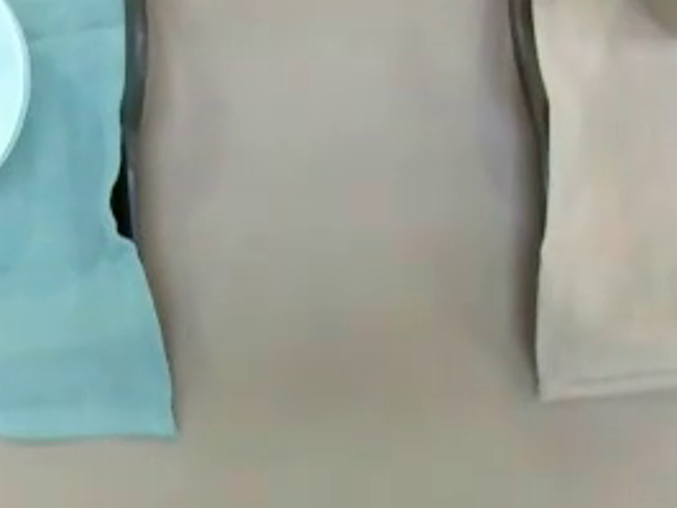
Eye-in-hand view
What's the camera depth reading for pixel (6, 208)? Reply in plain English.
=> The distance between the camera and pixel (6, 208) comes out to 42.1 cm.
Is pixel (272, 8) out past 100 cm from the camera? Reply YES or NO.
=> NO
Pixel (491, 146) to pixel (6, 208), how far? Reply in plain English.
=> In the real scene, pixel (491, 146) and pixel (6, 208) are separated by 22.6 cm, point to point.
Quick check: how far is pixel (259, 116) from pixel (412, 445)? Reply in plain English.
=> The actual distance between pixel (259, 116) and pixel (412, 445) is close to 16.9 cm.
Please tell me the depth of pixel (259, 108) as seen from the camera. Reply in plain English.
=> The camera sees pixel (259, 108) at a depth of 41.8 cm.
